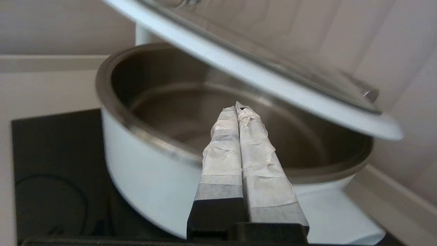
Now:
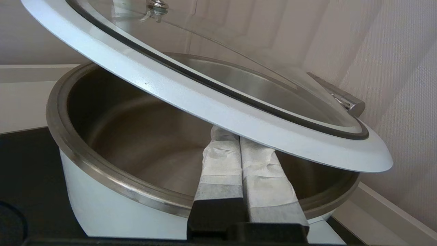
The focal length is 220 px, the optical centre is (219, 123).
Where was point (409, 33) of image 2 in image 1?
[424, 24]
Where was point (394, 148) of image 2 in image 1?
[404, 134]
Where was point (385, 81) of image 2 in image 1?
[398, 70]
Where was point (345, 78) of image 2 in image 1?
[359, 67]
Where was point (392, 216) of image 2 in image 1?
[400, 197]
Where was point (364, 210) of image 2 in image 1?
[374, 192]
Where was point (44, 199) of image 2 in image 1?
[91, 168]
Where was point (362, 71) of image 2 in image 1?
[376, 61]
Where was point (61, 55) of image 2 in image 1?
[90, 46]
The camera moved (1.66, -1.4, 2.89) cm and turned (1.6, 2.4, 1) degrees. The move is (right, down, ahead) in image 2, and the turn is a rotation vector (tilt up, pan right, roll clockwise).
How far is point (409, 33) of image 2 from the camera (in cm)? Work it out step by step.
In image 1: (424, 24)
Lens distortion: small
Without the rotation = (424, 24) rotated by (-1.6, -2.4, -1) degrees = (404, 31)
Parallax in x = 404 - 409 = -5 px, too small to triangulate
Depth by eye ≈ 28.2 cm
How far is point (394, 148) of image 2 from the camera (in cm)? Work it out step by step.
In image 1: (404, 134)
Lens distortion: small
Without the rotation = (404, 134) rotated by (-1.6, -2.4, -1) degrees = (389, 137)
Parallax in y = 137 - 148 = -11 px
Pixels from centre = 137 - 123 = 14 px
Depth = (focal length × move down - pixels from centre × move ahead) / parallax = (220 × (-1.4) - 14 × 2.89) / (-11) = (-308 - 40.46) / (-11) = -348.46 / (-11) = 31.7 cm
